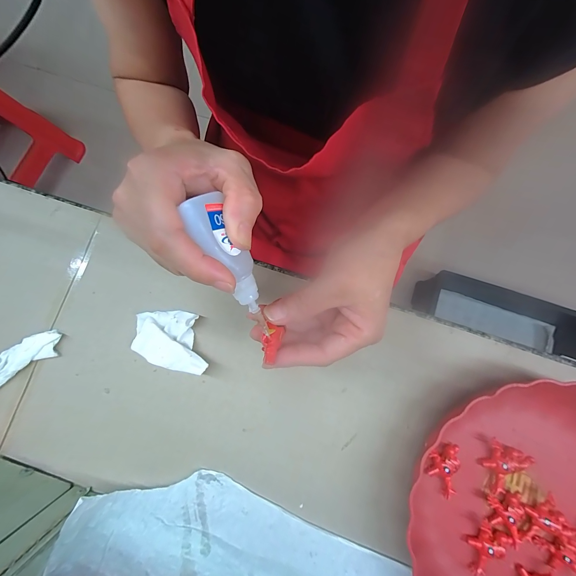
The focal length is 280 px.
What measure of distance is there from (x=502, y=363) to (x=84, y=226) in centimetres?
48.0

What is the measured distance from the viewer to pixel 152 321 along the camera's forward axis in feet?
0.96

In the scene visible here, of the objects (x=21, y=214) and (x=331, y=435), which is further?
(x=21, y=214)

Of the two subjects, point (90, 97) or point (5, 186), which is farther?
point (90, 97)

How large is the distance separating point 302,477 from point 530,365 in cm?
26.1

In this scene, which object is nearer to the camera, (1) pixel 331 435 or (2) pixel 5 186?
(1) pixel 331 435

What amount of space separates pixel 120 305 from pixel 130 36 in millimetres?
251

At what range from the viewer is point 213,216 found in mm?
154

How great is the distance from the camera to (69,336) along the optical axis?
303mm

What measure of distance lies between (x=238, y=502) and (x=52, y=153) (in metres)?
1.27

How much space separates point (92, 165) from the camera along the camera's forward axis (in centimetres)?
114.2

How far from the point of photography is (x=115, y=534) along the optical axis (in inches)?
10.28

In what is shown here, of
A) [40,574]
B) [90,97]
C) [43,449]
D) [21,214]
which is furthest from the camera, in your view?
[90,97]

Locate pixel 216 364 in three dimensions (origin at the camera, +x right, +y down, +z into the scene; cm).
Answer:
(-7.5, 8.0, 29.8)

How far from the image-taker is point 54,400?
29.4cm

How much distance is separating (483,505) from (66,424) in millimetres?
425

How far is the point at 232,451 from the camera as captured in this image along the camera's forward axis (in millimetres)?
287

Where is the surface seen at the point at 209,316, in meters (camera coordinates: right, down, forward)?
(-0.084, 0.030, 0.304)

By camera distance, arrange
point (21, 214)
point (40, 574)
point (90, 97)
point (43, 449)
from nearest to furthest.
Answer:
1. point (40, 574)
2. point (43, 449)
3. point (21, 214)
4. point (90, 97)

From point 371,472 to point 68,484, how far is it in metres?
0.30

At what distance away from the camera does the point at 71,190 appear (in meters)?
1.09

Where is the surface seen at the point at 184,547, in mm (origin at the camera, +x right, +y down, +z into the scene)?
(-95, 238, 261)

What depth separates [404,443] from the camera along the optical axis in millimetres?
286
